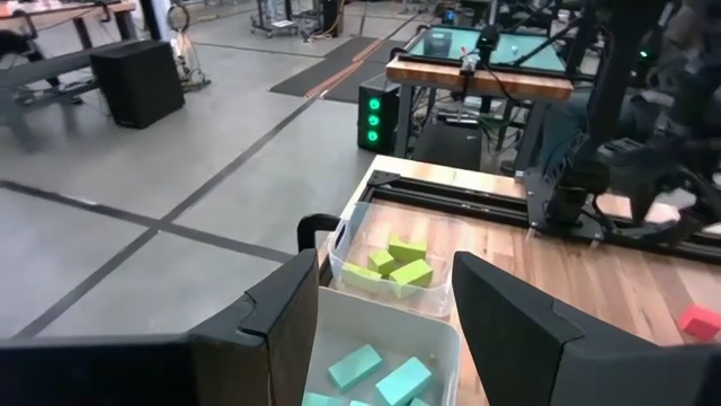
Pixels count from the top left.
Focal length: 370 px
Prompt: After a 5 inches push forward along its pointing axis, is the end effector still shy of the light blue block at [356, 367]? True or false?
Response: True.

Prompt: In the wrist cam view, is the light blue block at [356, 367] up or down from where the gripper points, and by how much? No need to be exact.
Response: Down 11 inches.

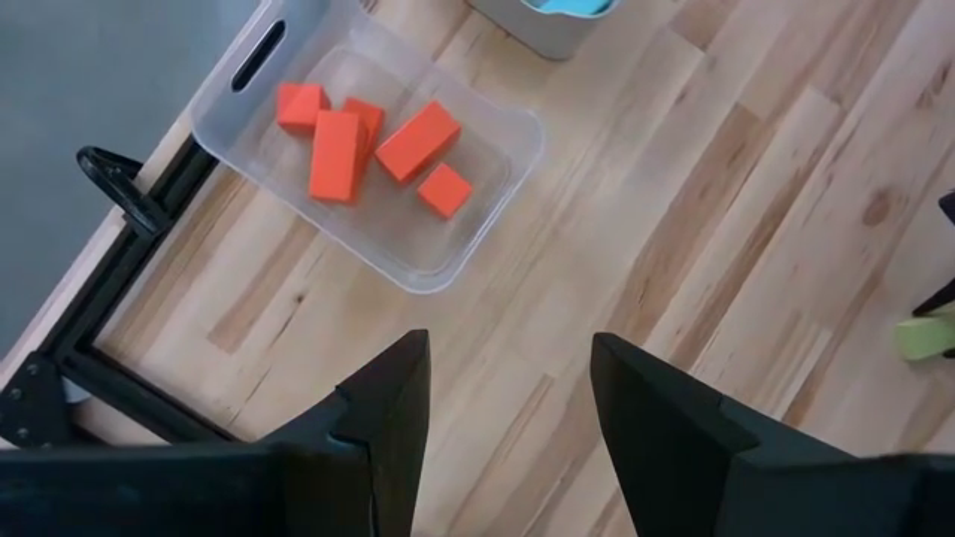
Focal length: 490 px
Prompt: After a 20 inches push forward along its pointing axis, is the end effector still shy of the small red-orange cube at [442, 191]? True or false?
Response: False.

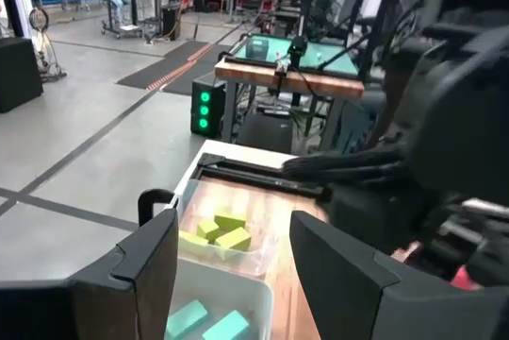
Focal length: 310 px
Prompt: After a 5 inches push forward along its pointing axis, is the end effector still shy of the light blue block at [188, 317]? True or false?
Response: True.

